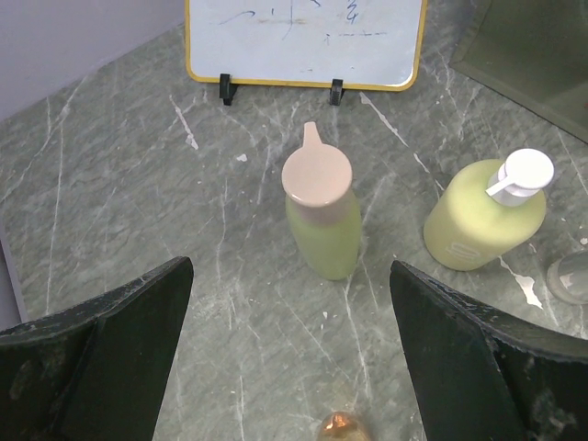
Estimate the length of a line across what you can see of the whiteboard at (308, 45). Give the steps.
Physical span: about 29.7 cm
Endpoints: (186, 45), (420, 45)
Span in pixels = 420 - 186 = 234 px
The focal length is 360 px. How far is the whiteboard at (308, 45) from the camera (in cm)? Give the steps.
Distance from the camera = focal length * physical span / span in pixels = 360 * 29.7 / 234 = 45.7 cm
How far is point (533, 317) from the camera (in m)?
0.36
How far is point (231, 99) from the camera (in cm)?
49.2
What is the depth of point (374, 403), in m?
0.35
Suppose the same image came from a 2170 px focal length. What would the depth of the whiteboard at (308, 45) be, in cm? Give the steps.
Distance from the camera = focal length * physical span / span in pixels = 2170 * 29.7 / 234 = 275.4 cm
